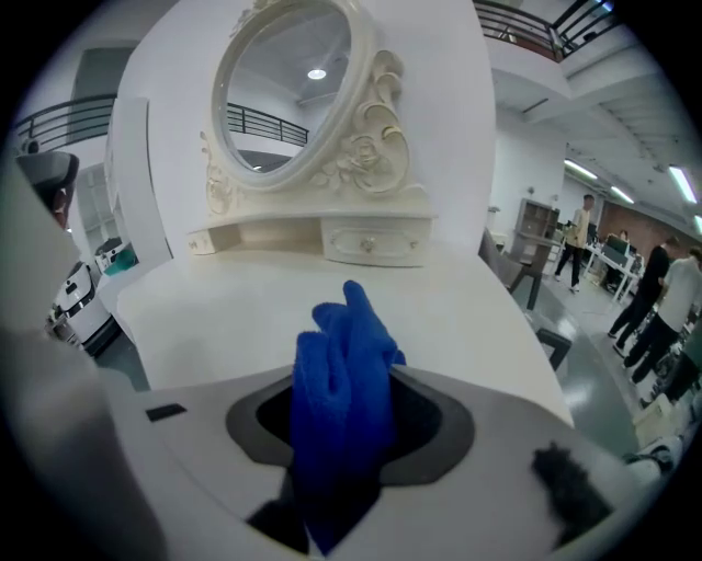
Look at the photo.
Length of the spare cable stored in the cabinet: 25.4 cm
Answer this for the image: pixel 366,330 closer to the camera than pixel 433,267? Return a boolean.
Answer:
True
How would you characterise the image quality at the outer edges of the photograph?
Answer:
The outer edges are dark and distorted, as is typical of a fisheye lens.
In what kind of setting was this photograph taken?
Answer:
A large indoor workspace
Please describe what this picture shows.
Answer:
A wide-angle view shows a blue gripper in front of a cream dressing table with an ornate oval mirror, while several people stand in a workspace to the right.
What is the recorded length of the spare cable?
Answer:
The recorded length of the spare cable is 25.4 cm.
